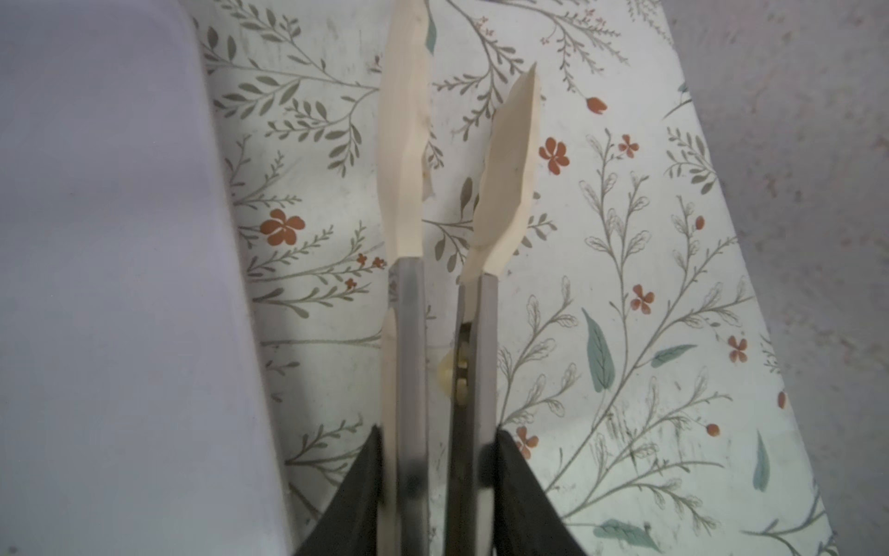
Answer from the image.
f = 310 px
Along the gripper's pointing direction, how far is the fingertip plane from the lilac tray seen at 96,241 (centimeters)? Looks like 3.7 cm.
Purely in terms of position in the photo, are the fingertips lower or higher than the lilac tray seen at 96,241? The fingertips are lower in the photo.
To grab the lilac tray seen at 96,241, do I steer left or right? Left, I think.
